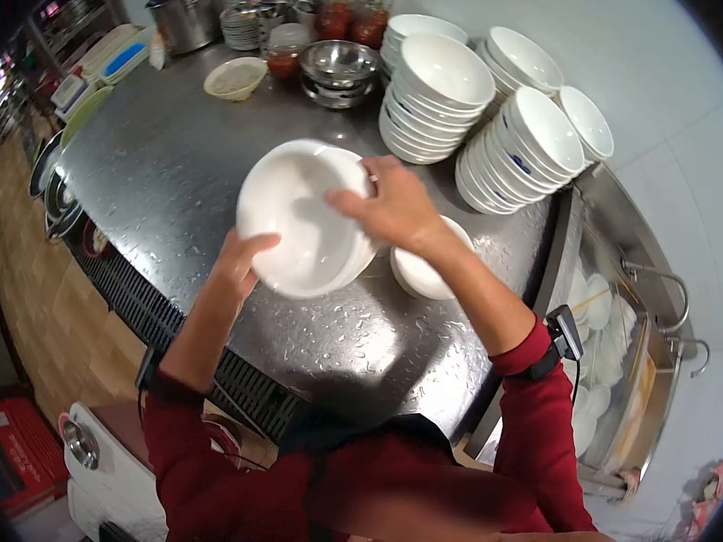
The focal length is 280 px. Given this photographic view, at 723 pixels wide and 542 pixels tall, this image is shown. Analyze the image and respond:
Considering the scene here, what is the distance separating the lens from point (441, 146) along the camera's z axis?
48.3 centimetres

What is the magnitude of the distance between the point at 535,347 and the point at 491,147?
33.4 centimetres

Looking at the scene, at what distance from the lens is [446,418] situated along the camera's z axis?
0.475 m

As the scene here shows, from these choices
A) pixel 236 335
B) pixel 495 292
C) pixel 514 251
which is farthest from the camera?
pixel 514 251

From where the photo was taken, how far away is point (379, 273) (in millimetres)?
512

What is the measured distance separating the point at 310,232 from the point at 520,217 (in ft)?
1.756

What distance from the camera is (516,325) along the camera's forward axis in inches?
9.87

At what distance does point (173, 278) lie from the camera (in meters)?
0.458

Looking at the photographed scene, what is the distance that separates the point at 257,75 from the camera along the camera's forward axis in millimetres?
510

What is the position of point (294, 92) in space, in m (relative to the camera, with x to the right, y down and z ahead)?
(-0.177, -0.481, 0.616)

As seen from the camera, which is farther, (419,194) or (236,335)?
(236,335)

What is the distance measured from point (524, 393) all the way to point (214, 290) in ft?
1.215

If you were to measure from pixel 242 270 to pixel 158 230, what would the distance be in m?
0.333

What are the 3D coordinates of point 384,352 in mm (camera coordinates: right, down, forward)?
(43, 148, 489)

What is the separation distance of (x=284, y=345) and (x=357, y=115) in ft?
1.704

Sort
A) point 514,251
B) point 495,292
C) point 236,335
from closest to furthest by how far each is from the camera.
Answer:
point 495,292, point 236,335, point 514,251

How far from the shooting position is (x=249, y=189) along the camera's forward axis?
302 millimetres

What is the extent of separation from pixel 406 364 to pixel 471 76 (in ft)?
1.807

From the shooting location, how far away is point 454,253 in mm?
242

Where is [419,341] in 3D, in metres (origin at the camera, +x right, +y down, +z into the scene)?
(0.110, 0.132, 0.503)

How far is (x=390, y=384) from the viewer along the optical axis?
0.484m

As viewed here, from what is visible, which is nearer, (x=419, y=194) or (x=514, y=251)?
(x=419, y=194)

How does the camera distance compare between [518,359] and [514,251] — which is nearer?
[518,359]
